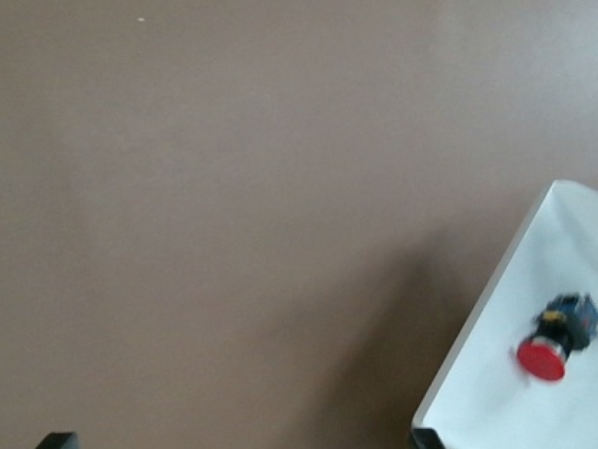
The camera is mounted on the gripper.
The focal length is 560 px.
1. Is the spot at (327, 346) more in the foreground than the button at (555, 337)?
No
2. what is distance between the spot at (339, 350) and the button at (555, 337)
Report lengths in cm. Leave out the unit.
19.4
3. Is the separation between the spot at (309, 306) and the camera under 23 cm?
No
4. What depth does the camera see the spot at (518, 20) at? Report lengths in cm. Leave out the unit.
69.7
